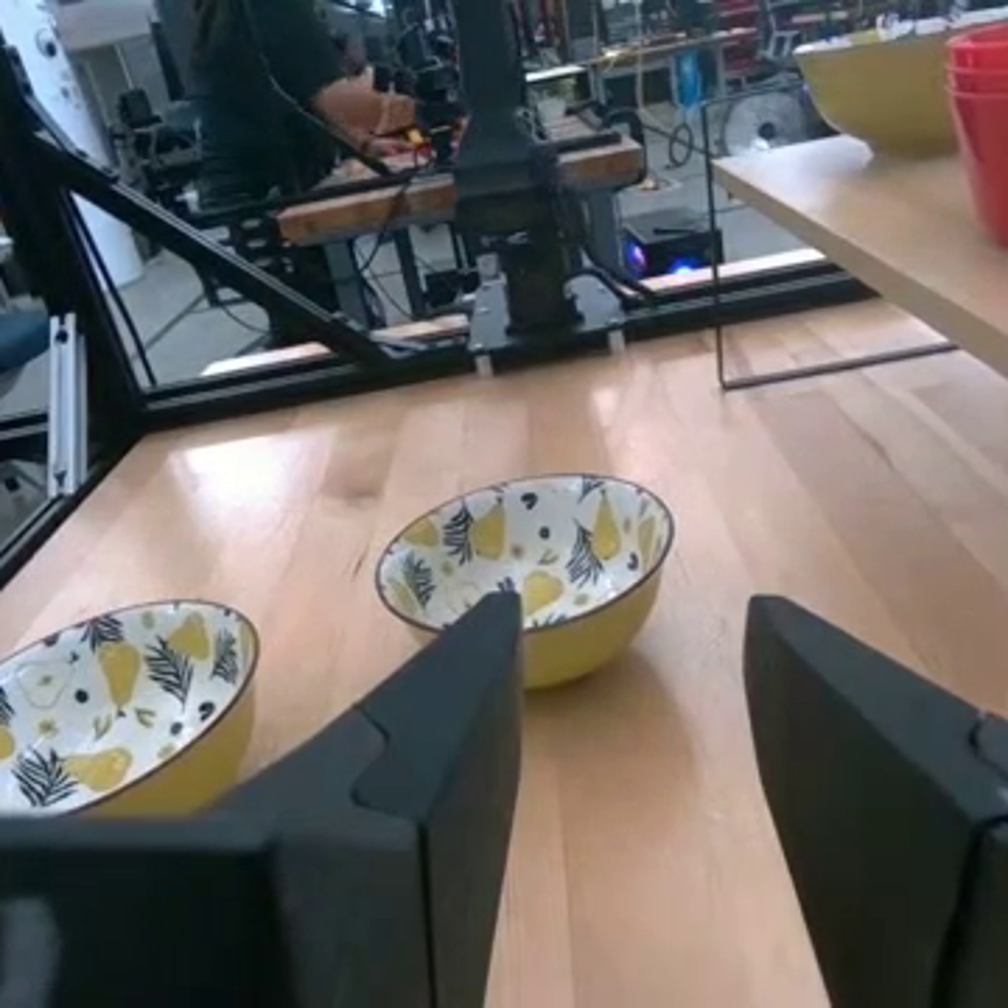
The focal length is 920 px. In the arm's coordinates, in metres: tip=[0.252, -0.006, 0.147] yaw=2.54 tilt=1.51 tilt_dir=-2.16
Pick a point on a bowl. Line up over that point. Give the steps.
Bowl: pixel (96, 729)
Where the gripper would land: below the image
Offset right in the image ≈ -0.220 m
Offset up in the image ≈ 0.203 m
Image right, in the arm's axes = (cos(yaw), sin(yaw)) = (cos(2.54), sin(2.54)) = (-0.824, 0.566)
Image up, in the arm's axes = (-sin(yaw), cos(yaw)) = (-0.566, -0.824)
Move = offset right * image right + offset up * image up = -0.220 * (-0.824, 0.566) + 0.203 * (-0.566, -0.824) = (0.066, -0.292) m
Goal = tip + move = (0.252, -0.006) + (0.066, -0.292) = (0.318, -0.298) m
Distance to move = sqrt(0.066^2 + (-0.292)^2) = 0.299 m
Lined up before the move (within 0.02 m)? 0.299 >= 0.02, so no
